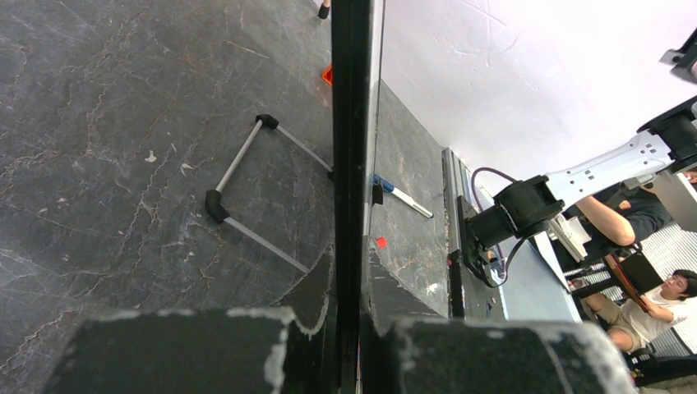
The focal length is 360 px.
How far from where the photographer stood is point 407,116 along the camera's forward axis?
0.770 m

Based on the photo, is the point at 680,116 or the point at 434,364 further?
the point at 680,116

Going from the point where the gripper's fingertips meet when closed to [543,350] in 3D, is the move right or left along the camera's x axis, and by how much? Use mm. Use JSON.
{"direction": "right", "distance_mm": 19}

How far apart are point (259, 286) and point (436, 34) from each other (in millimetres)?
675

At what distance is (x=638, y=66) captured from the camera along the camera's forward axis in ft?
2.366

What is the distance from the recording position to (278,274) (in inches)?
11.03

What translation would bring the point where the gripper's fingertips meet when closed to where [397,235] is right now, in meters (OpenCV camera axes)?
(0.057, 0.028, 0.304)

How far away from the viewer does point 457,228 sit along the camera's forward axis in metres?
0.601

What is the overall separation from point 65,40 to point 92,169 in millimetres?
108

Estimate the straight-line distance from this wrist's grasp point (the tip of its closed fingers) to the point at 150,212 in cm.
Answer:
15.2

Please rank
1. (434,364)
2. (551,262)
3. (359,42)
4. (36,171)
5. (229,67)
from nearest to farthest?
(434,364) → (359,42) → (36,171) → (229,67) → (551,262)

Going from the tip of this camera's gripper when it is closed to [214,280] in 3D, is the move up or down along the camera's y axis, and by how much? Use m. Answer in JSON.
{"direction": "down", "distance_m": 0.036}

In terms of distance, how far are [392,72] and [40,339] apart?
2.501 feet

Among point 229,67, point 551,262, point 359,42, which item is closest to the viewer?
point 359,42

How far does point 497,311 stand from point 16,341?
1.809 feet

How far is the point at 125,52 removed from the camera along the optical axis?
283 millimetres

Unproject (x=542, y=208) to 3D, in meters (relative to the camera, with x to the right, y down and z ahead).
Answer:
(0.291, 0.014, 0.549)

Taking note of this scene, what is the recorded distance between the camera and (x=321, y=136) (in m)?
0.446

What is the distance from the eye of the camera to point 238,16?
1.483 feet

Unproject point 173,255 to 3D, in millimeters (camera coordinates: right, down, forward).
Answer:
(-115, 36, 224)

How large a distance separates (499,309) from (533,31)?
1.806ft

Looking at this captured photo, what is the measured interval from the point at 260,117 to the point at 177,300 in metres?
0.212

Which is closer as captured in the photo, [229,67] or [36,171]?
[36,171]

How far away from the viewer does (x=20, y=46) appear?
22.3 cm

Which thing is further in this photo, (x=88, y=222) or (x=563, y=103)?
(x=563, y=103)

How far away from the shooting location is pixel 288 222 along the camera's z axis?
32.0 centimetres

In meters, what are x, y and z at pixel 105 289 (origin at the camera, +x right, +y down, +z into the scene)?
(-0.132, 0.048, 0.187)
